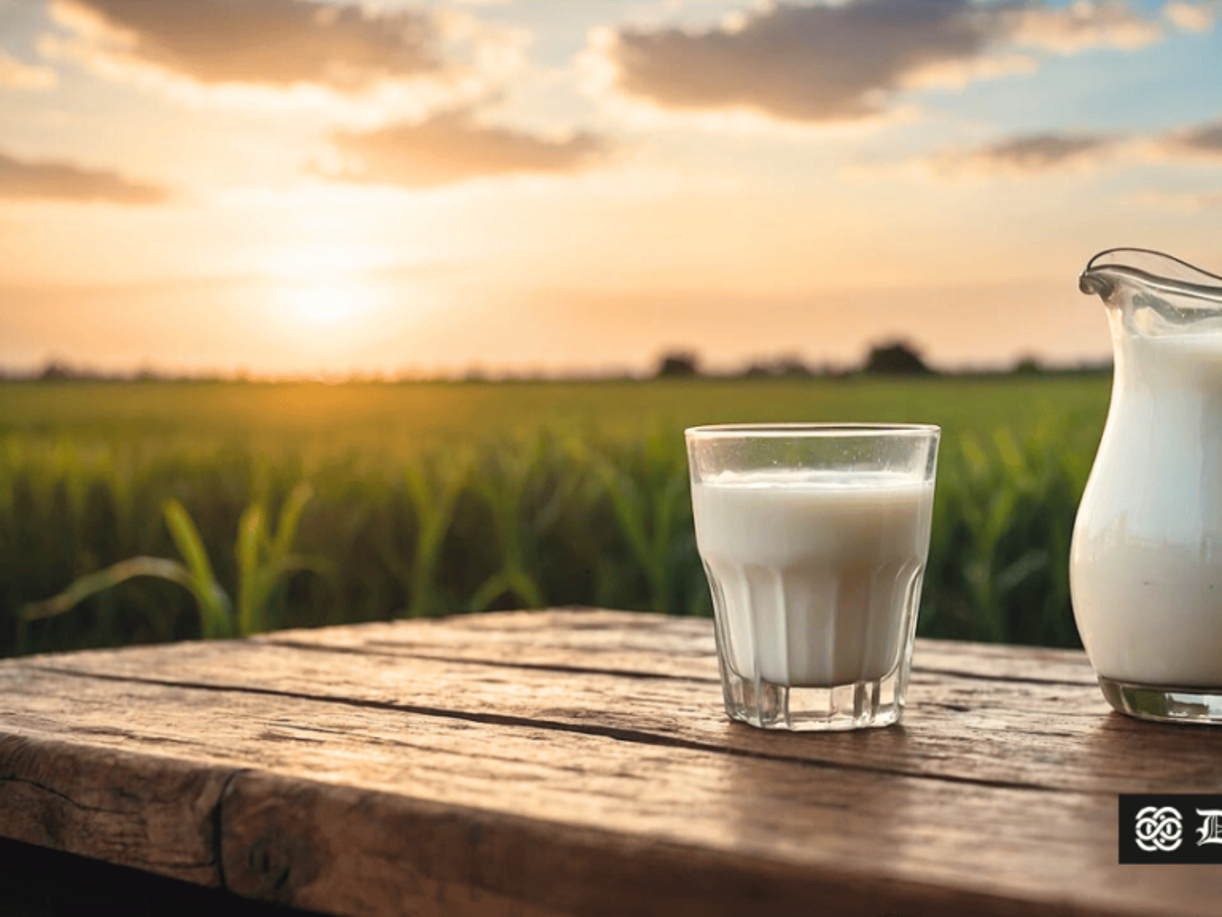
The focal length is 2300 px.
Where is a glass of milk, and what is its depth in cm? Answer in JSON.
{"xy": [815, 565], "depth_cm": 79.2}
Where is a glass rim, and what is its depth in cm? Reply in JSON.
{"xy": [812, 430], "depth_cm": 80.0}
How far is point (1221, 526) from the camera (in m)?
0.780
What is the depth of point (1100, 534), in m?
0.800
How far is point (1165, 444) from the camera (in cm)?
79.5
